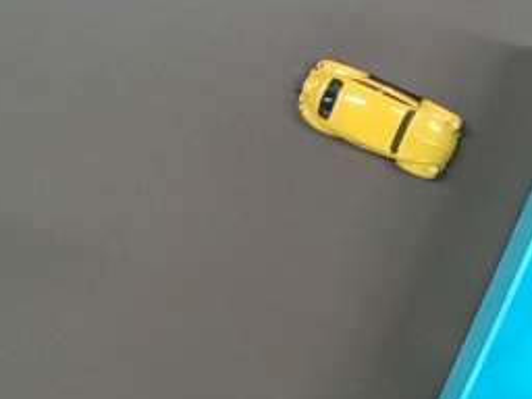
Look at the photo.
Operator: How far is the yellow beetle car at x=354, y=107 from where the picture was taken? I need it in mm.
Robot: It's 507 millimetres away.
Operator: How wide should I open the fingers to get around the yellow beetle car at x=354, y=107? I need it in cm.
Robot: About 4.5 centimetres, judging by the image.
